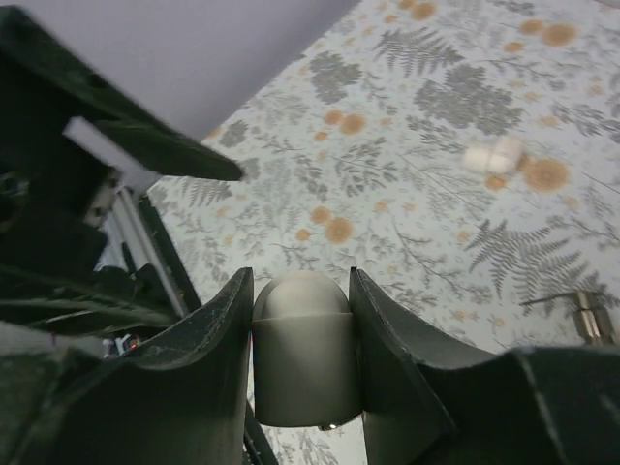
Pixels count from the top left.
Query: What's the distance from my viewpoint to the spot at pixel (130,187) in cm?
Result: 77.9 centimeters or so.
Query: Give me the direct distance from the spot at pixel (522,172) to the spot at pixel (130,187). Measure in cm.
Result: roughly 70.6 centimeters
Query: distance from camera to the spot at pixel (310,131) in cm?
Result: 63.1 centimeters.
Query: More than 100 centimeters between the camera and the spot at pixel (506,238)?
Result: No.
Query: How far apart, point to point, are the spot at pixel (310,131) and the spot at pixel (506,238) in cm?
Result: Around 34.4 centimeters, point to point.
Query: Guess how far the spot at pixel (594,293) is from the lens. Measure in cm.
Result: Around 36.9 centimeters.
Query: Under 22 centimeters from the camera, the spot at pixel (522,172)?
Result: No.
Query: What distance separates the spot at pixel (276,250) from the camera in cm?
Result: The camera is 56.7 centimeters from the spot at pixel (276,250).
